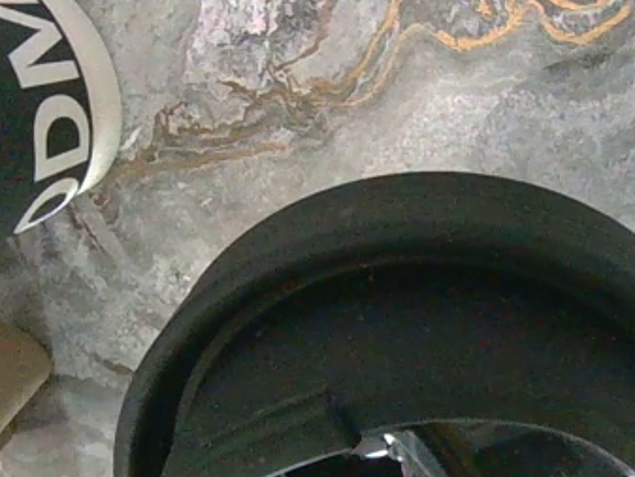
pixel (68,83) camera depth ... 18.3 centimeters
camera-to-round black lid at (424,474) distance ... 7.6 centimeters
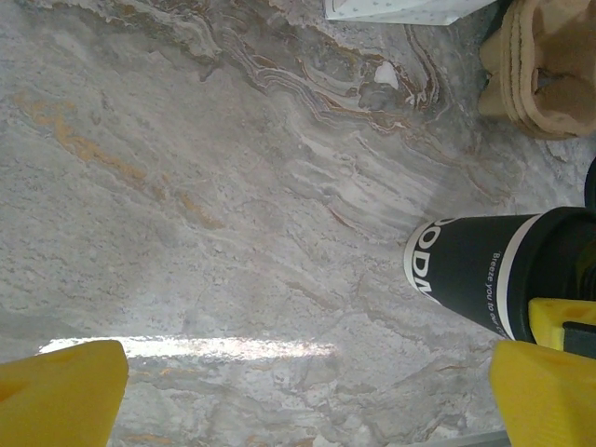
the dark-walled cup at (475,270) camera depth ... 20.8 centimeters
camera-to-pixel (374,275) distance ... 27.9 centimeters
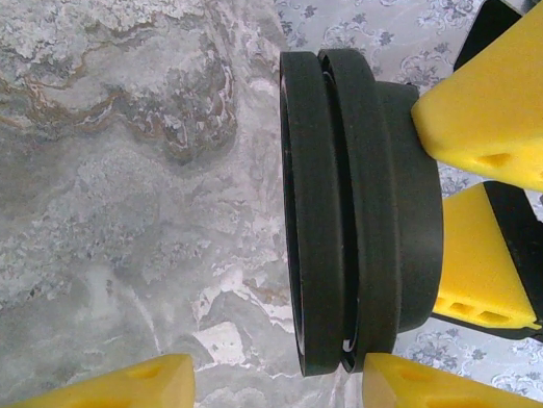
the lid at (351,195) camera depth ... 8.3 centimeters
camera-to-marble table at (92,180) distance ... 14.4 centimeters
